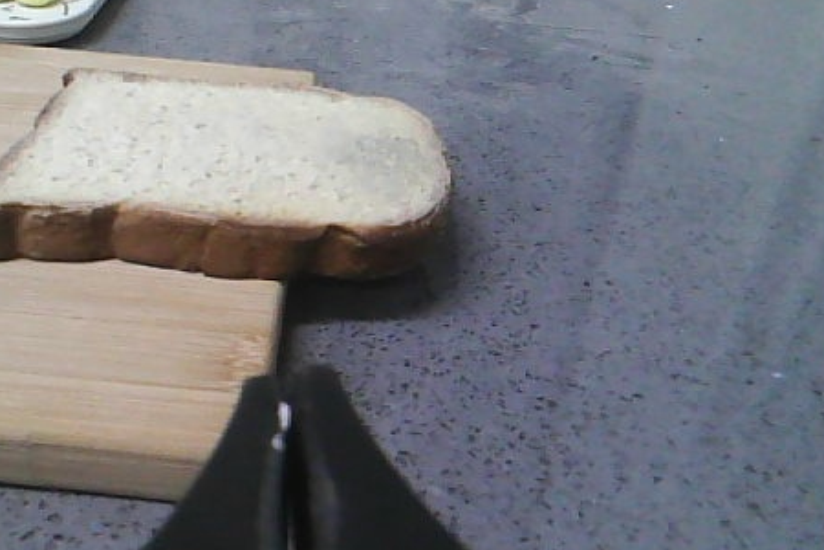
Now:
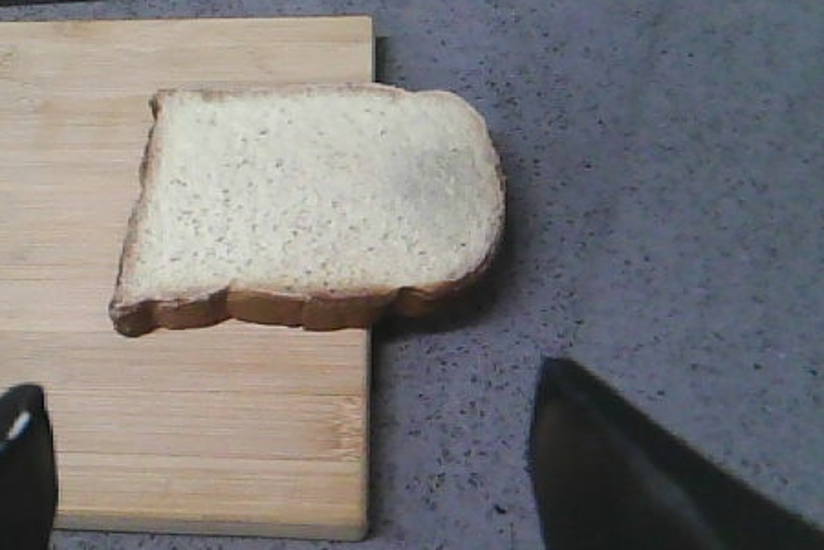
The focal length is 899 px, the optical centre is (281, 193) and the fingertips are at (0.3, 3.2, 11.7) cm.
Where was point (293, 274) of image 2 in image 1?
[200, 202]
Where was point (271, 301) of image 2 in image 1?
[168, 225]
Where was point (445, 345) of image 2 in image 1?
[374, 332]
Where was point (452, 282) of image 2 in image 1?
[390, 227]
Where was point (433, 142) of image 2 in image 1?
[373, 130]
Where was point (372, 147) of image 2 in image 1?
[306, 126]
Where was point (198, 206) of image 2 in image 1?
[97, 146]
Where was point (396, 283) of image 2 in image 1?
[323, 221]
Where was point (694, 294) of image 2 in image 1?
[666, 315]
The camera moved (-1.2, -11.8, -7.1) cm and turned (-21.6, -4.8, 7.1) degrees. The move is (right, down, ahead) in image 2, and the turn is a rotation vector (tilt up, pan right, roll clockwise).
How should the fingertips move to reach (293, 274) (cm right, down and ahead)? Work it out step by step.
Match in image 1: (200, 202)
Lens distortion: small
Corrected for the turn = (200, 202) rotated by (21.6, 4.8, -7.1) degrees = (253, -145)
Parallax in y = -145 − 274 = -419 px
Pixels from centre = -145 − 193 = -338 px
Depth = (focal length × move down − pixels from centre × move ahead) / parallax = (899 × (-11.8) − (-338) × (-7.1)) / (-419) = (-10608.2 − 2399.8) / (-419) = -13008 / (-419) = 31.0 cm
Right of the camera = (x − centre x) × depth / focal length = (293 − 281) × 31.0 / 899 = 0.4 cm
Down from the camera = (y − centre y) × depth / focal length = (274 − 193) × 31.0 / 899 = 2.8 cm
From the fingertips = (right, down, depth) − fingertips = (0.4, 2.8, 31.0) − (0.3, 3.2, 11.7) = (0.1, -0.4, 19.3) cm
Between the fingers? no
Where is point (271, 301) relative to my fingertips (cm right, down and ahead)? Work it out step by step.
Match in image 1: (168, 225)
Lens distortion: small
Corrected for the turn = (168, 225) rotated by (21.6, 4.8, -7.1) degrees = (223, -115)
Parallax in y = -115 − 301 = -416 px
Pixels from centre = -115 − 193 = -308 px
Depth = (focal length × move down − pixels from centre × move ahead) / parallax = (899 × (-11.8) − (-308) × (-7.1)) / (-416) = (-10608.2 − 2186.8) / (-416) = -12795 / (-416) = 30.8 cm
Right of the camera = (x − centre x) × depth / focal length = (271 − 281) × 30.8 / 899 = -0.3 cm
Down from the camera = (y − centre y) × depth / focal length = (301 − 193) × 30.8 / 899 = 3.7 cm
From the fingertips = (right, down, depth) − fingertips = (-0.3, 3.7, 30.8) − (0.3, 3.2, 11.7) = (-0.6, 0.5, 19.1) cm
Between the fingers? no
